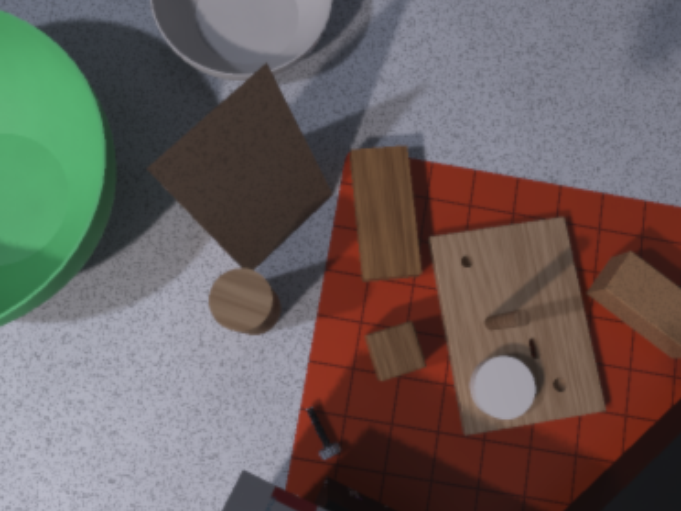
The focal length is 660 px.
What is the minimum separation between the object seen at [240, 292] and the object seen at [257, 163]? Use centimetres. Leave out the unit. 0.5
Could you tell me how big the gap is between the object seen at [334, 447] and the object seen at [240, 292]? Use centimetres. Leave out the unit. 5.0
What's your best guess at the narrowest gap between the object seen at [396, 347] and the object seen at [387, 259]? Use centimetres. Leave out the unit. 2.7
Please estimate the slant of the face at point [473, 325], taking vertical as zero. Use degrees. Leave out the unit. 90
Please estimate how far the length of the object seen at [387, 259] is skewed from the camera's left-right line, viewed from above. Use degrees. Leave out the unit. 85
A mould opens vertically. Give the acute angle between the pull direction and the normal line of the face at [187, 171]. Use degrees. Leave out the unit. 69
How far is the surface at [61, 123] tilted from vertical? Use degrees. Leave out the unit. 49
